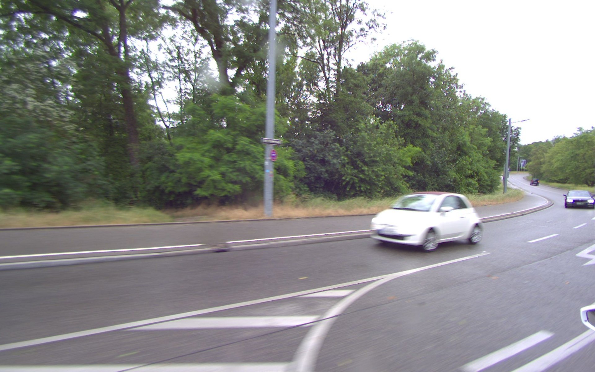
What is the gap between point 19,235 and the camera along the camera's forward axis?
703 centimetres

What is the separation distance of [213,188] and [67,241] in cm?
661

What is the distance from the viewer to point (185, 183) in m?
16.4

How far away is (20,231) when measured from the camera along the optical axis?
7489mm

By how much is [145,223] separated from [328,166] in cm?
1253

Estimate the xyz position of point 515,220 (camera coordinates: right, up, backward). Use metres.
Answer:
(10.47, -1.52, -14.83)

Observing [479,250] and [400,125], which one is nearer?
[479,250]

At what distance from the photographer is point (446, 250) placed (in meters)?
8.02

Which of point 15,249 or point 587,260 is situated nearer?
point 15,249

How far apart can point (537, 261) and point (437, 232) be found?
2.09 metres

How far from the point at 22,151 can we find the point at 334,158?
14776 mm

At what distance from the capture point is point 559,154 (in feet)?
238

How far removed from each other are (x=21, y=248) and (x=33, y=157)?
23.0 feet

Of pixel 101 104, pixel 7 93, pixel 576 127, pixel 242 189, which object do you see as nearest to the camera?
pixel 7 93

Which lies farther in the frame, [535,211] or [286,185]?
[535,211]

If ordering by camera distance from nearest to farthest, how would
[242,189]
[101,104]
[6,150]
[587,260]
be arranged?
[587,260], [6,150], [242,189], [101,104]

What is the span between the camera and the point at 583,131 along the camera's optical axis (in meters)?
68.4

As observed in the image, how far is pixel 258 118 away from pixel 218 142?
2.42 m

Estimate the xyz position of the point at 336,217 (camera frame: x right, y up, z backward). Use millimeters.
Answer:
(1484, -1151, -12336)

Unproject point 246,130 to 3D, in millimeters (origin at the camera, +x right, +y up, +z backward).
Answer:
(-2558, 2642, -14679)

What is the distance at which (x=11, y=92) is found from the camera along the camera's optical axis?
10.7 m

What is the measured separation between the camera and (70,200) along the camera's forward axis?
39.7 ft

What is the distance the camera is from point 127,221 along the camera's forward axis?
9523 millimetres
